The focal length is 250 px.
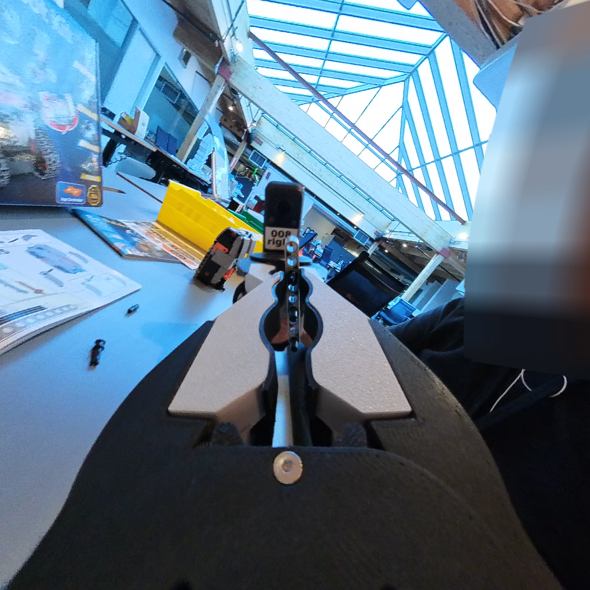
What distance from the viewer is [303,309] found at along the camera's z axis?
0.486 feet

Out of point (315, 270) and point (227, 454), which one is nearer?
point (227, 454)

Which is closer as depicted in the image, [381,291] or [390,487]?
[390,487]

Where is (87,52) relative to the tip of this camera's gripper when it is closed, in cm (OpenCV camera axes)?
(-27.5, -30.8, 17.6)

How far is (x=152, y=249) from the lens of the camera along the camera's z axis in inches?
17.19

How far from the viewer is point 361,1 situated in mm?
4231

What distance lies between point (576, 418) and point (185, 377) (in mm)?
371

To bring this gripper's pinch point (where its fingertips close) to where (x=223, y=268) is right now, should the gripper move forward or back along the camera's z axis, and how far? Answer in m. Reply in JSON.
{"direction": "forward", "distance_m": 0.294}

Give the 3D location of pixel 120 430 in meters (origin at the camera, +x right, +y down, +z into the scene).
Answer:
(-0.043, 0.033, 0.060)

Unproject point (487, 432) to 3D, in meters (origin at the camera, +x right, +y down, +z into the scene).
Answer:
(0.216, 0.155, 0.279)

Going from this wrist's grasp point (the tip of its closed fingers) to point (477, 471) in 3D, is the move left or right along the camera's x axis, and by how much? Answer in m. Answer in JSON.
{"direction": "right", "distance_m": 0.039}

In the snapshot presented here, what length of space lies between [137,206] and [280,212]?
0.517 m

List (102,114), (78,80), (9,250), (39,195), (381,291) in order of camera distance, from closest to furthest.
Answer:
(9,250)
(39,195)
(78,80)
(381,291)
(102,114)

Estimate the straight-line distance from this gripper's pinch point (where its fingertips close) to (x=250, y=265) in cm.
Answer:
10.1

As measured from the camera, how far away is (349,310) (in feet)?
0.328

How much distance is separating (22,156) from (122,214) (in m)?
0.248

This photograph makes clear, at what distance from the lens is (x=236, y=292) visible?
0.262m

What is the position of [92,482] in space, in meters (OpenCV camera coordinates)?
(-0.042, 0.039, 0.052)

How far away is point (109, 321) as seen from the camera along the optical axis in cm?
23.7

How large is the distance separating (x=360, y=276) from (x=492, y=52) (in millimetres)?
2126

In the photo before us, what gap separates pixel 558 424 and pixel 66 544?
1.244 ft

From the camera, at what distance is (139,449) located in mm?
57

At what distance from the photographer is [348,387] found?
0.230ft

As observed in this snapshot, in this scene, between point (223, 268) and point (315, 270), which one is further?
point (223, 268)

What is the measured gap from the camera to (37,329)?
0.175m

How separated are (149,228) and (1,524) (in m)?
0.519

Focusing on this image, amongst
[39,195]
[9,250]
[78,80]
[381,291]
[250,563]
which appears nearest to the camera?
[250,563]
